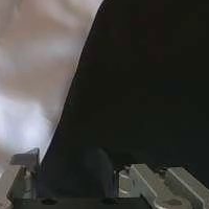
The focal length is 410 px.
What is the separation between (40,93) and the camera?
0.809 ft

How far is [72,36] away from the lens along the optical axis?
0.877 ft

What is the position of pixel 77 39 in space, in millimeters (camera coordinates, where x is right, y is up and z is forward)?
(-18, 43, 268)

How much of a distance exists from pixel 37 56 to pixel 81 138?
0.057 metres

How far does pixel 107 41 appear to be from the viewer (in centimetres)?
26.8

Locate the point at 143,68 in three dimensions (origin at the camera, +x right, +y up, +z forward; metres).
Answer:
(0.024, 0.024, 0.269)

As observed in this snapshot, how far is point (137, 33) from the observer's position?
28.0cm

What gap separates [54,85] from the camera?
0.251m

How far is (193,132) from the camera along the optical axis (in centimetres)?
27.1

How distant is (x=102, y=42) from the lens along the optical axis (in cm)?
26.6

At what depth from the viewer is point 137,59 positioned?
26.9cm

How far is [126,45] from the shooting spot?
272 mm

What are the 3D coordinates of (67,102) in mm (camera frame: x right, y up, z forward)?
(-22, 1, 246)
